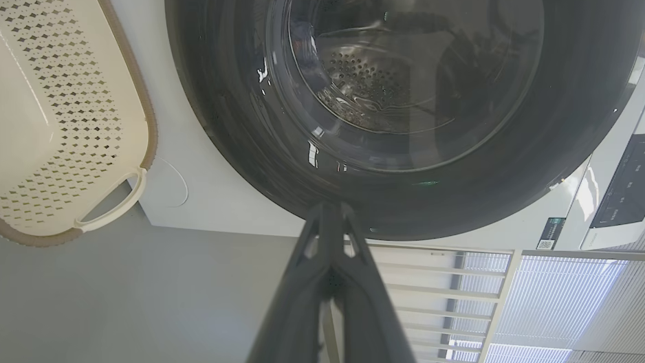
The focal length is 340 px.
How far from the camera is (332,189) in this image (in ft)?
1.39

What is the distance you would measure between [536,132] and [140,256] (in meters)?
0.62

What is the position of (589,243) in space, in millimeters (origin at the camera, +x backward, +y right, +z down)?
(-444, 362, 85)

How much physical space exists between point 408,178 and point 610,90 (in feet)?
0.70

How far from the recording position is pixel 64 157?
43.8cm

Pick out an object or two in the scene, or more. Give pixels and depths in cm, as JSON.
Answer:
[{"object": "door", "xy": [223, 85], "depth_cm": 36.0}]

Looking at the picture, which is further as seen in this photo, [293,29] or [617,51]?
[293,29]

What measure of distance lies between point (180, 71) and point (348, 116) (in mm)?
198

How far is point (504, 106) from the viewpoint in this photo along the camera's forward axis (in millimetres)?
349

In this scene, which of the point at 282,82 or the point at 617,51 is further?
the point at 282,82

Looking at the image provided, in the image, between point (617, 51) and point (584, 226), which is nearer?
point (617, 51)

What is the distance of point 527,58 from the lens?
31.9 cm

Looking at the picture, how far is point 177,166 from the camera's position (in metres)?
0.49

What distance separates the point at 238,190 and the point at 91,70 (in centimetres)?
23.3

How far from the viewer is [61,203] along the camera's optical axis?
37.2cm

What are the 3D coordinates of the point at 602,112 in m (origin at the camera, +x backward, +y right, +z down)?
(-0.295, 0.262, -0.064)

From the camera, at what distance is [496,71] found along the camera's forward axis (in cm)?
33.8

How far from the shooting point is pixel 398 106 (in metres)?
0.40
